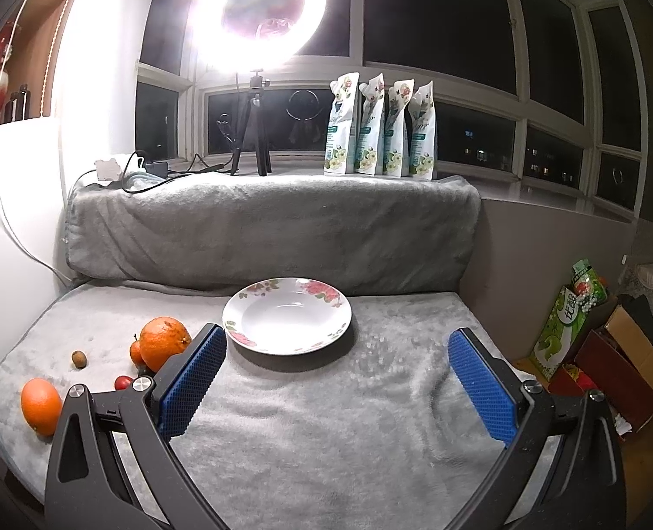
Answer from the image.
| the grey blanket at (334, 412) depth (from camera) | 249 millimetres |
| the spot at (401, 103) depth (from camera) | 485 millimetres |
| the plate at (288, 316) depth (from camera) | 397 millimetres |
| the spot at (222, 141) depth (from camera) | 1071 millimetres |
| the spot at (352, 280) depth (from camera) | 446 millimetres |
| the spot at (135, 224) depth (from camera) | 387 millimetres |
